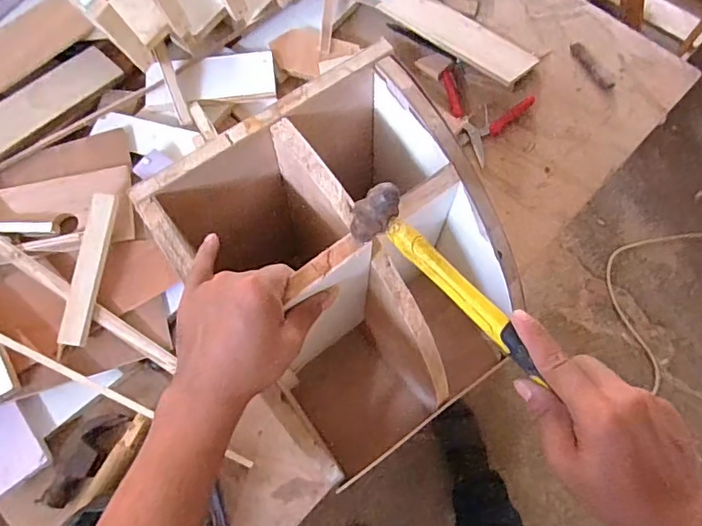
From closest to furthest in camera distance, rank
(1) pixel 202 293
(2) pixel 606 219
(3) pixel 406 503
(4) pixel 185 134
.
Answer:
(1) pixel 202 293
(4) pixel 185 134
(3) pixel 406 503
(2) pixel 606 219

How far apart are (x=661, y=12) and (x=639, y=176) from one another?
607mm

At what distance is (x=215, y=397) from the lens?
358 millimetres

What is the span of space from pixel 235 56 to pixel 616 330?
4.157 feet

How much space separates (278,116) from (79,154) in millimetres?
444

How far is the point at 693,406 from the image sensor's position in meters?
1.43

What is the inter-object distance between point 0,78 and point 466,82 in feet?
2.39

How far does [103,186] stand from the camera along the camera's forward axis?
75.7cm

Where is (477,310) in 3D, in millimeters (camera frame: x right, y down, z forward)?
(93, 35, 382)

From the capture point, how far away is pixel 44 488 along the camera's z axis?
66.7 cm

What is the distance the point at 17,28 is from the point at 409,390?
820mm

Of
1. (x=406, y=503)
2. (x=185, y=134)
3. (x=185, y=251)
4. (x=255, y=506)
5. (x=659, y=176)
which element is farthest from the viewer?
(x=659, y=176)

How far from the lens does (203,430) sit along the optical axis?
1.143 feet

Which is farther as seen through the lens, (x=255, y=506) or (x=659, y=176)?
(x=659, y=176)

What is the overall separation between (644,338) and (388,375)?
1.11 m

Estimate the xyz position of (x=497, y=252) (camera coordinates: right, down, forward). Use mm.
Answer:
(147, -10, 525)

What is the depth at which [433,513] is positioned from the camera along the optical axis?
1.29 metres

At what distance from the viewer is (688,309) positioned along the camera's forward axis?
1495mm

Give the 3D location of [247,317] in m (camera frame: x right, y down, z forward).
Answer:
(-0.074, 0.039, 0.374)

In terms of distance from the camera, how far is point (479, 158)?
2.718 ft

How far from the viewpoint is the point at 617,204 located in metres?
1.58

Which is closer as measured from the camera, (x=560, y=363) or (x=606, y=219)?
(x=560, y=363)

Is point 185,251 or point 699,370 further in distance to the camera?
point 699,370
